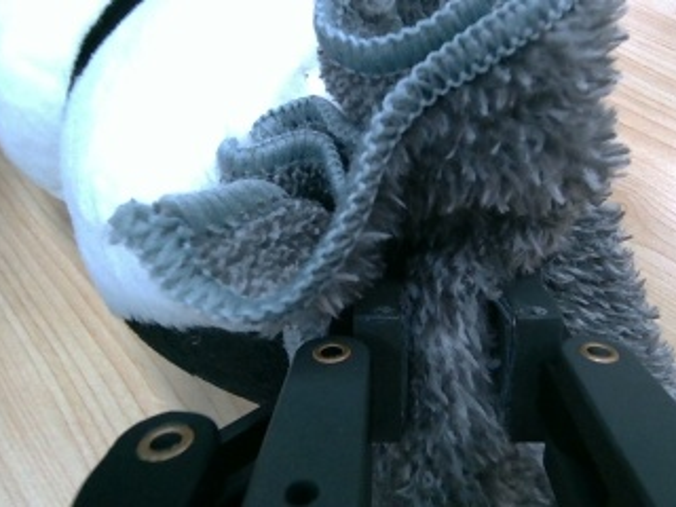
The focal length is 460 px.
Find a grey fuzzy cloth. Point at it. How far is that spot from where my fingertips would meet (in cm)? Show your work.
Where the fingertips would meet: pixel (436, 280), depth ≈ 11.2 cm
Grey fuzzy cloth: pixel (461, 159), depth ≈ 7.8 cm
Ahead = object depth - fingertip depth = 7.8 - 11.2 = -3.4 cm
Right of the fingertips ≈ 0.2 cm
Down from the fingertips ≈ -2.3 cm
Straight-line distance = sqrt(ahead^2 + right^2 + down^2) = sqrt((-3.4)^2 + 0.2^2 + (-2.3)^2) = 4.1 cm
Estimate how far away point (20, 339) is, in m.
0.202
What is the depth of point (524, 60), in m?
0.071
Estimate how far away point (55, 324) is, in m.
0.205
